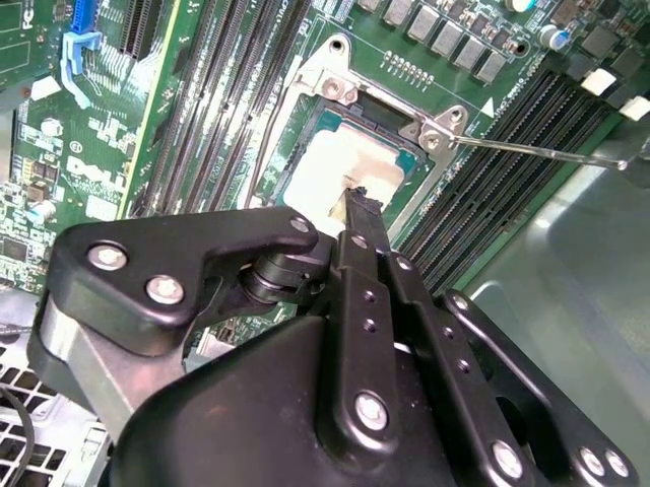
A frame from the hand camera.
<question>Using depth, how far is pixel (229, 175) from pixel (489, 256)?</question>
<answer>The segment joining pixel (229, 175) and pixel (489, 256) has a length of 134 mm.</answer>
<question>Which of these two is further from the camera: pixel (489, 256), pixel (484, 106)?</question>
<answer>Of the pair pixel (489, 256) and pixel (484, 106), the one farther out is pixel (489, 256).</answer>
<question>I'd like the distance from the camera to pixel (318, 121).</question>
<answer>The depth of pixel (318, 121) is 162 mm.</answer>
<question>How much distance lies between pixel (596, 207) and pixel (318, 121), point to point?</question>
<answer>Going straight from pixel (596, 207) to pixel (318, 121) covers 124 mm.</answer>
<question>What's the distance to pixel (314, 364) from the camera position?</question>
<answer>Pixel (314, 364) appears at a camera distance of 77 mm.</answer>
